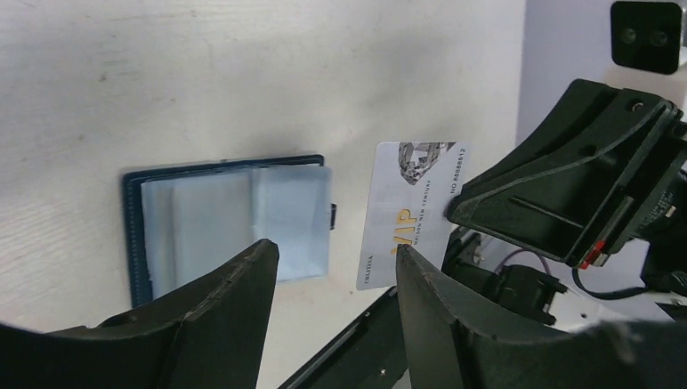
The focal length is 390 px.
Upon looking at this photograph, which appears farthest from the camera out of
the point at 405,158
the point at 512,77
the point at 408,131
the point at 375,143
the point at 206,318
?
the point at 512,77

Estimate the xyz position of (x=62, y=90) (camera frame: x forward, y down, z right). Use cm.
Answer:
(19.4, -5.2, -14.0)

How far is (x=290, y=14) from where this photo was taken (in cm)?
28.6

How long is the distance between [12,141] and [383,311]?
0.39 meters

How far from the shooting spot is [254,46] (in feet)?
0.88

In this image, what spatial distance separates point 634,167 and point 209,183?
24.7 centimetres

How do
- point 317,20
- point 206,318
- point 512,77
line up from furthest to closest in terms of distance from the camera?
point 512,77 → point 317,20 → point 206,318

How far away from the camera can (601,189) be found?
0.21m

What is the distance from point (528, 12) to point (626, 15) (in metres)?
0.48

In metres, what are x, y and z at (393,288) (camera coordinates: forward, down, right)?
(0.476, 0.118, 0.063)

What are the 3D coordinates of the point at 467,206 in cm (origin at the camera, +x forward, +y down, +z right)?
(20.4, 0.7, 6.6)

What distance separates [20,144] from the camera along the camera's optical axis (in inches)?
7.29

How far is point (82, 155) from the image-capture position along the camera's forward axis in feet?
0.67

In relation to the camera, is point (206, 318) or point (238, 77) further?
point (238, 77)

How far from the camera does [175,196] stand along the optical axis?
236mm

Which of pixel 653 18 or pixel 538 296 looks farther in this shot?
pixel 538 296

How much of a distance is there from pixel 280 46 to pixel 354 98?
0.304ft

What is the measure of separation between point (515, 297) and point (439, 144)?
37.8cm

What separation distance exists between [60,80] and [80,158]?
3.9 centimetres

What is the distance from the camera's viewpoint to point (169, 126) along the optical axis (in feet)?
0.78

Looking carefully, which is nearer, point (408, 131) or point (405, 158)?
point (405, 158)

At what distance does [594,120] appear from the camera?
216 millimetres

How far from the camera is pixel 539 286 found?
48.5 centimetres
